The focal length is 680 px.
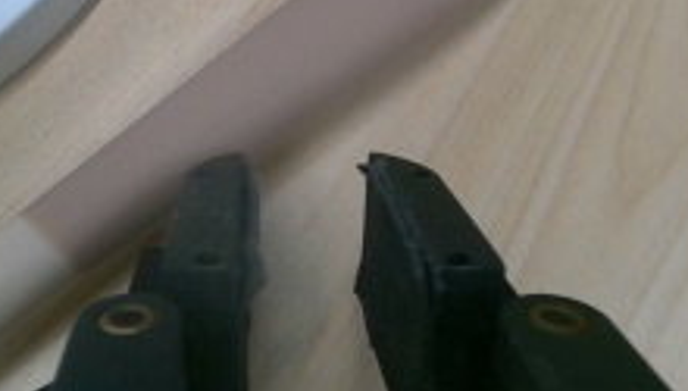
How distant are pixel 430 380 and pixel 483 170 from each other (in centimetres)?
6.7

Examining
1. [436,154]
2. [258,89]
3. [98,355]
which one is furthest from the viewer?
[436,154]

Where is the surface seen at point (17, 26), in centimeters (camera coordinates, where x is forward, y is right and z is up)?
(11.5, -5.9, 3.1)

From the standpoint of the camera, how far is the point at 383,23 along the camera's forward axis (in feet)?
0.42

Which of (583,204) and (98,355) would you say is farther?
(583,204)

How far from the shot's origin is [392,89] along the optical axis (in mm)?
139

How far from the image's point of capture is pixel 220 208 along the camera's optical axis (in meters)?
0.08

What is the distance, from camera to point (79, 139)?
0.12m

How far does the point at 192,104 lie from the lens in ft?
0.33

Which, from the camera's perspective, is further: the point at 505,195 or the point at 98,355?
the point at 505,195

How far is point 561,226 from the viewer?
0.14 m

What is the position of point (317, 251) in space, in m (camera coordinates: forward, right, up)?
(0.125, -0.005, -0.010)

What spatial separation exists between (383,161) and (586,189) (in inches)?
2.34

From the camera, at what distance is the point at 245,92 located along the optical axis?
0.11m

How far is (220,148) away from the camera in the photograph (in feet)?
0.32

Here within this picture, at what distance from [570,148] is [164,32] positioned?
85 millimetres

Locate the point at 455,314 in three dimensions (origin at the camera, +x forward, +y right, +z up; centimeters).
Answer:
(7.7, 1.2, -1.3)

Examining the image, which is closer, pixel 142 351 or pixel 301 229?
pixel 142 351

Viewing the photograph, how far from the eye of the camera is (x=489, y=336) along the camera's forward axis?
0.08 m

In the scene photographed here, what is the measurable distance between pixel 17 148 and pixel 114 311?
6.4 centimetres

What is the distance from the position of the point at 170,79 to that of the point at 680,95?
10.7cm

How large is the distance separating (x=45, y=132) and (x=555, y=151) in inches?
3.92

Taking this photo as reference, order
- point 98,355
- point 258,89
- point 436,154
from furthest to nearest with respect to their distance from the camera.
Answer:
point 436,154 > point 258,89 > point 98,355
